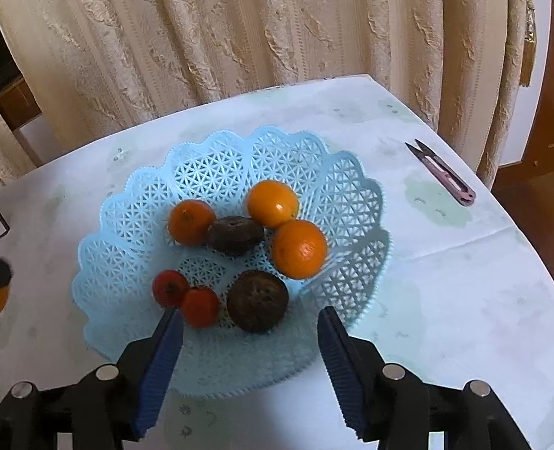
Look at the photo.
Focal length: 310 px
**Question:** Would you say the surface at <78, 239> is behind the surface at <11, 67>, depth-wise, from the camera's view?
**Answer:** No

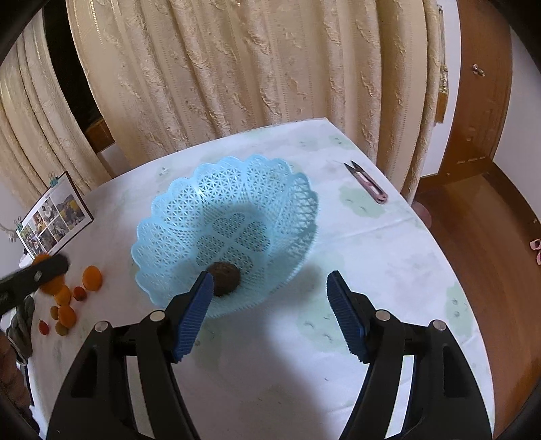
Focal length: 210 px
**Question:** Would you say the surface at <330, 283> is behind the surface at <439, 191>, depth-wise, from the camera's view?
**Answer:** No

